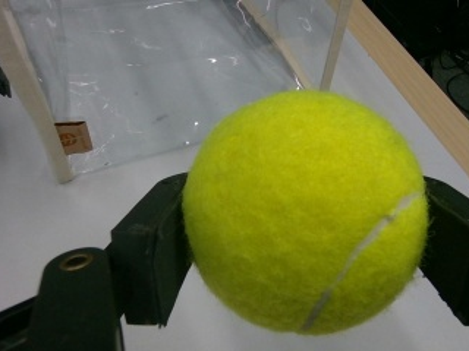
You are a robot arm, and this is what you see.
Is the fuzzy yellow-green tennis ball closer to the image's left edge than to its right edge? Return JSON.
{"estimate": "no"}
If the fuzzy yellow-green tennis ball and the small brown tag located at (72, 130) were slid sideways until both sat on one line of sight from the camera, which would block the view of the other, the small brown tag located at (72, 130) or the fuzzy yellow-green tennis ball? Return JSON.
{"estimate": "the fuzzy yellow-green tennis ball"}
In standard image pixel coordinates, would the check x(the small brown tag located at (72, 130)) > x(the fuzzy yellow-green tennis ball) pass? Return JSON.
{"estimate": "no"}
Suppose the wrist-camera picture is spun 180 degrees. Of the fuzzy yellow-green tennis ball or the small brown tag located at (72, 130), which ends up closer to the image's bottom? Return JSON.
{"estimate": "the small brown tag"}
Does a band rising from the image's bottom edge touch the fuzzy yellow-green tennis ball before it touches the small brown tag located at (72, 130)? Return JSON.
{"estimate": "yes"}
